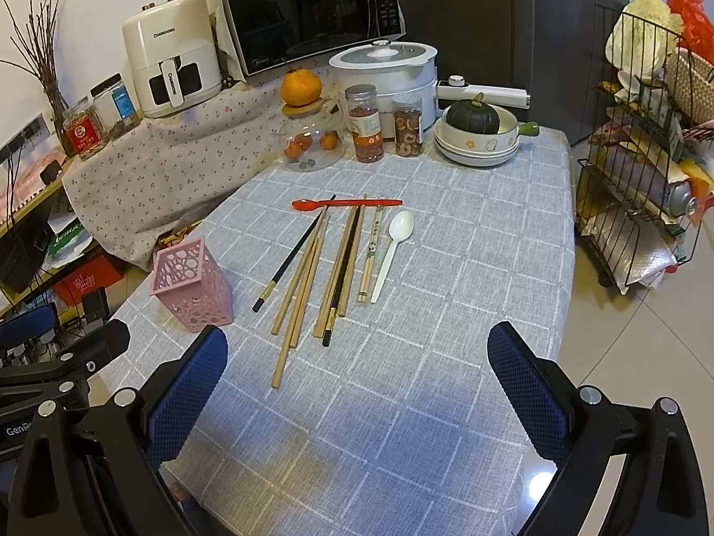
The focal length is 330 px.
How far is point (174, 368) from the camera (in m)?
0.080
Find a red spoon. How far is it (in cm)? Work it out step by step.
Pixel: (304, 205)
Endpoints: (291, 205), (400, 204)
Size in pixels = sqrt((400 - 291)**2 + (205 - 204)**2) = 109 px
Physical size ~ 18.8 cm
Distance from the camera = focal length * physical size / size in pixels = 330 * 18.8 / 109 = 56.9 cm
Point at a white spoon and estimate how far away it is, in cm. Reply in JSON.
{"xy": [400, 228], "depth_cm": 47.9}
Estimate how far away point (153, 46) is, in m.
0.551
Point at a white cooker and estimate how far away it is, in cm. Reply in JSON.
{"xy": [394, 67], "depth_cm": 54.9}
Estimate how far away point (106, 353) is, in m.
0.114
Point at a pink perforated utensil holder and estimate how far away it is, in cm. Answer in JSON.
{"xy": [189, 283], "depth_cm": 33.4}
